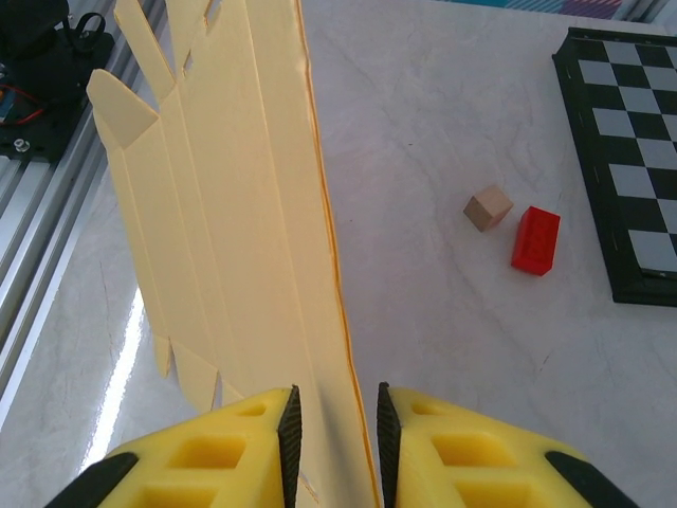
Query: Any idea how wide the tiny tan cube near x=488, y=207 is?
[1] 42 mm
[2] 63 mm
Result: 1
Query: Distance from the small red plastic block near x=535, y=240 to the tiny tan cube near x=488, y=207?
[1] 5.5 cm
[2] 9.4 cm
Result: 1
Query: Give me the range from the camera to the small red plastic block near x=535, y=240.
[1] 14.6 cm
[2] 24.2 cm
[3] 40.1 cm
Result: 3
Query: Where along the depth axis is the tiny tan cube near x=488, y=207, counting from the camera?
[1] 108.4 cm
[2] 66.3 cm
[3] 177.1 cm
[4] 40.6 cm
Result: 4
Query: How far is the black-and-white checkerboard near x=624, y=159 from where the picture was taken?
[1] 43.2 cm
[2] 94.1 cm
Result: 1
